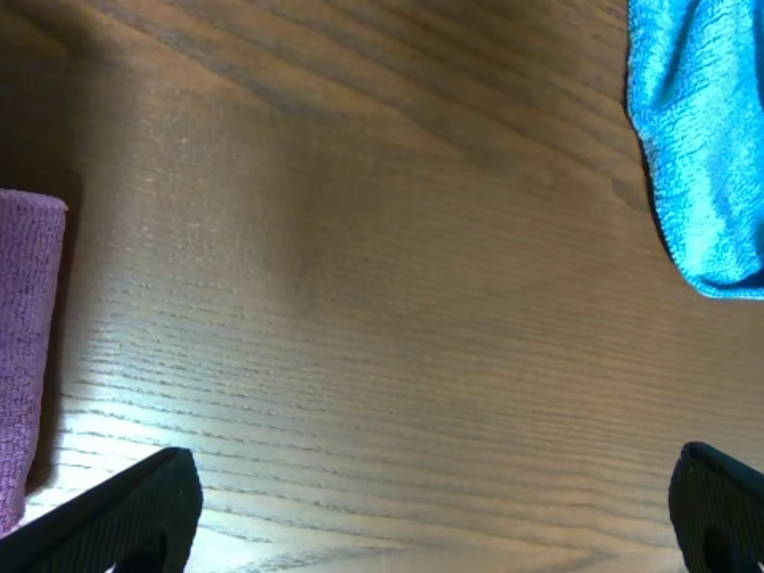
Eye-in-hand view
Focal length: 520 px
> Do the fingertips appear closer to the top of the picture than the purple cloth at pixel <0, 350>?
No.
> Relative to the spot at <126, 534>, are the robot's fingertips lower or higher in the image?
The robot's fingertips are higher in the image.
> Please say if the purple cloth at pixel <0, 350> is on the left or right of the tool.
Should be left.
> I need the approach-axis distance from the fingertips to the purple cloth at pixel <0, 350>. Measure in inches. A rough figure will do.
Approximately 3 inches.
